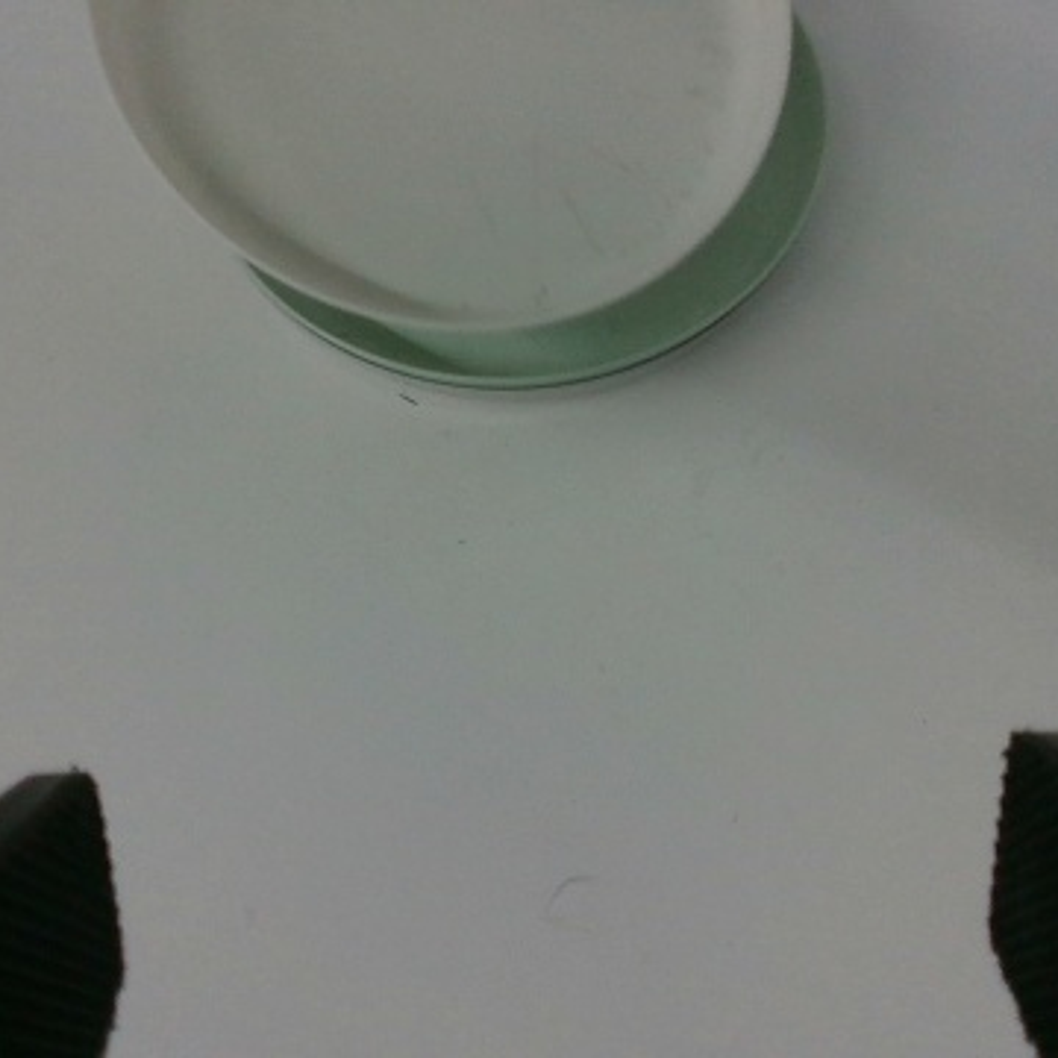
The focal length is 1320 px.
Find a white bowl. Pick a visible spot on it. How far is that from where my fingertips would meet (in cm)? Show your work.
Where the fingertips would meet: pixel (568, 894), depth ≈ 11.9 cm
White bowl: pixel (445, 148), depth ≈ 41.2 cm
Ahead = object depth - fingertip depth = 41.2 - 11.9 = 29.3 cm
Right of the fingertips ≈ -2.0 cm
Down from the fingertips ≈ -15.2 cm
Total distance = √(ahead² + right² + down²) = √(29.3² + (-2.0)² + (-15.2)²) = 33.1 cm
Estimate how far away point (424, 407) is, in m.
0.380
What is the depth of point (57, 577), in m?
0.361
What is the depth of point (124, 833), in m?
0.332
